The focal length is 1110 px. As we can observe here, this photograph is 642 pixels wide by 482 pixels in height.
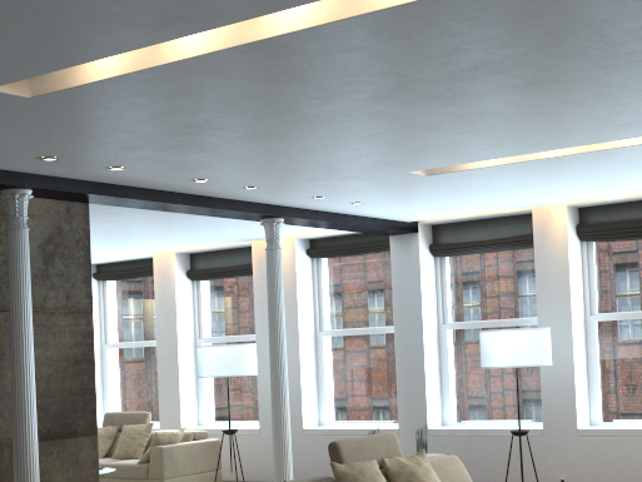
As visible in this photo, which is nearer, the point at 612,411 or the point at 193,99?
the point at 193,99

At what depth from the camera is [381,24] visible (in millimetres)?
4904

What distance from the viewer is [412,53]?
17.7 ft

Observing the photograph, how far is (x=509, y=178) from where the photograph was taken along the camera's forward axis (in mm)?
9457

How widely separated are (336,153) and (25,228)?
7.88ft

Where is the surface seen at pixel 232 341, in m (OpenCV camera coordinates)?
(-1.16, 1.32, 14.62)

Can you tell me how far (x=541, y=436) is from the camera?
11480 mm

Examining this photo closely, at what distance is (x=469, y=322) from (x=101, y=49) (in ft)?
26.2

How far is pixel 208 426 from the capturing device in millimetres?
14799

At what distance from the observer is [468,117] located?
6.89 m

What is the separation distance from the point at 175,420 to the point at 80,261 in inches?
233

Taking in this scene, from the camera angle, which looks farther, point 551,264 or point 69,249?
point 551,264

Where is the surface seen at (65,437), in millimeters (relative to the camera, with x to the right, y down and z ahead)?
(-2026, 1566, 8905)

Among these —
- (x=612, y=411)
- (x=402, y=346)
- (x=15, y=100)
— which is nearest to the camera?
(x=15, y=100)

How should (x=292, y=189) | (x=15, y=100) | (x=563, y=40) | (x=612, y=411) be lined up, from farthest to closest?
(x=612, y=411)
(x=292, y=189)
(x=15, y=100)
(x=563, y=40)

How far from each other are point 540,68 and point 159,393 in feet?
33.4

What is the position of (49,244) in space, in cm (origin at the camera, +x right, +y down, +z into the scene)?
(-214, 4, 898)

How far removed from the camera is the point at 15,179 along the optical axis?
325 inches

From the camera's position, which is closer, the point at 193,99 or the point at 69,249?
the point at 193,99

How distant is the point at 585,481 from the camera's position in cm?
1114

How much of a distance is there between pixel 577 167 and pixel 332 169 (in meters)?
2.02

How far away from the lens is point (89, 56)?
17.4ft

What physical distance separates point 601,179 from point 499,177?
3.37ft
